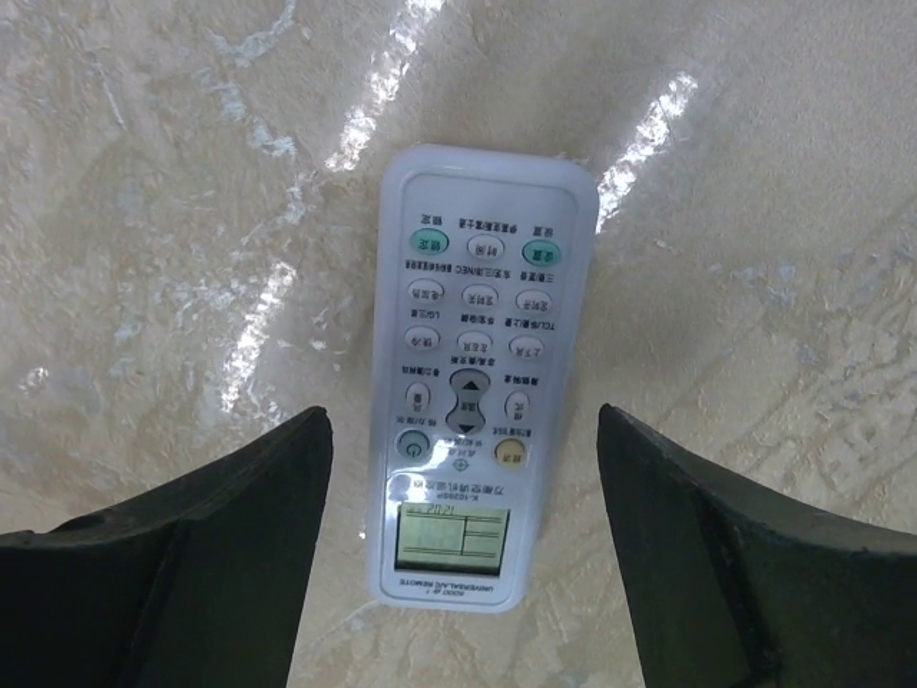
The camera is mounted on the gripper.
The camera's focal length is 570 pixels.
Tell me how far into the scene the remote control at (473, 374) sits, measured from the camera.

13.8 centimetres.

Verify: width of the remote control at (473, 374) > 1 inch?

Yep.

